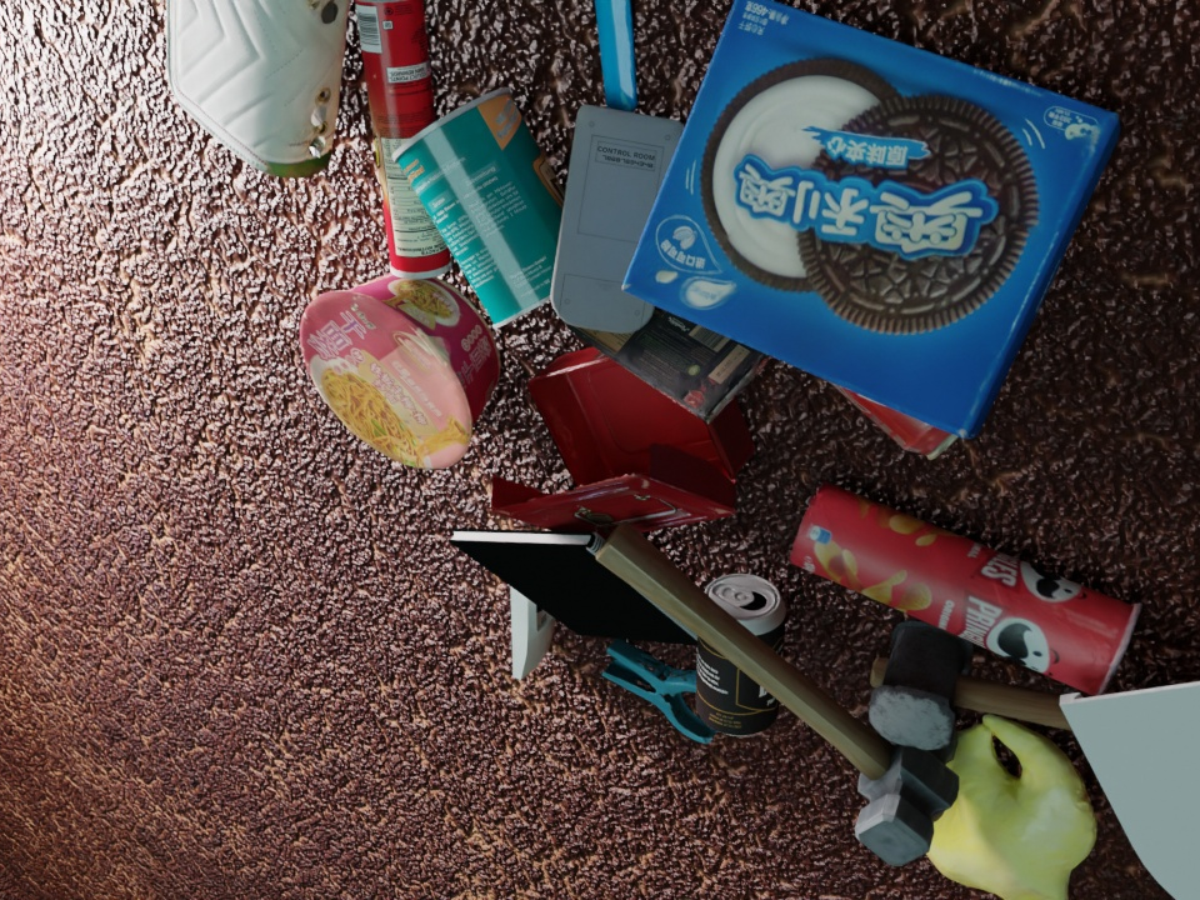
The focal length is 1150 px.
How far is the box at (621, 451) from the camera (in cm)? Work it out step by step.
Edges: (491, 485), (734, 485)
True size across the view ≈ 19.0 cm
Size in pixels = 734 − 491 = 243 px
Distance from the camera = focal length × true size ÷ size in pixels = 1150 × 19.0 ÷ 243 = 89.9 cm
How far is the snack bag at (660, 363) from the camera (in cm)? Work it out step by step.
Edges: (573, 327), (714, 417)
True size across the view ≈ 11.9 cm
Size in pixels = √((714 − 573)² + (417 − 327)²) = 167 px
Distance from the camera = focal length × true size ÷ size in pixels = 1150 × 11.9 ÷ 167 = 81.9 cm
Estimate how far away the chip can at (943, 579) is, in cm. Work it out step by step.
Edges: (800, 525), (1124, 655)
True size across the view ≈ 24.9 cm
Size in pixels = √((1124 − 800)² + (655 − 525)²) = 349 px
Distance from the camera = focal length × true size ÷ size in pixels = 1150 × 24.9 ÷ 349 = 82.0 cm
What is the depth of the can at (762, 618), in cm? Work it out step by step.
Edges: (746, 573), (733, 735)
True size across the view ≈ 13.6 cm
Size in pixels = √((746 − 733)² + (735 − 573)²) = 163 px
Distance from the camera = focal length × true size ÷ size in pixels = 1150 × 13.6 ÷ 163 = 96.0 cm
